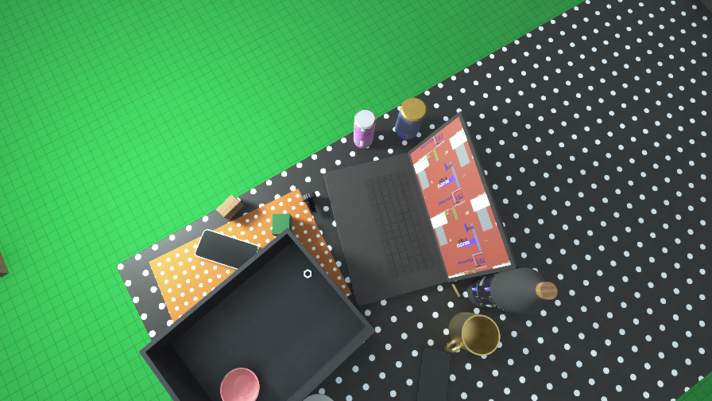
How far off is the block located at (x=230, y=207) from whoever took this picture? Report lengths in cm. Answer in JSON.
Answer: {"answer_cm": 94.1}
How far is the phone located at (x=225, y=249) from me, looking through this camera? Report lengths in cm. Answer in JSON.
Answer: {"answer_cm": 94.9}
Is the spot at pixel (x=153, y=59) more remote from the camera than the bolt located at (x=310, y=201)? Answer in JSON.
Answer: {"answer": true}
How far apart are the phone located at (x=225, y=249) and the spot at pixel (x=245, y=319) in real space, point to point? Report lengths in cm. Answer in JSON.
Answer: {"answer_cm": 18.1}
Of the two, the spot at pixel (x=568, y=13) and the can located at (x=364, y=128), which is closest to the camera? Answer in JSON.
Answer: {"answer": "can located at (x=364, y=128)"}
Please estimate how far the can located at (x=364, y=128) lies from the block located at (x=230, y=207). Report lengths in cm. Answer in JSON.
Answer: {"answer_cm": 38.9}
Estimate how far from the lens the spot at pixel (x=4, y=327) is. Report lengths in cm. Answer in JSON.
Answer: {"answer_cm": 155.1}
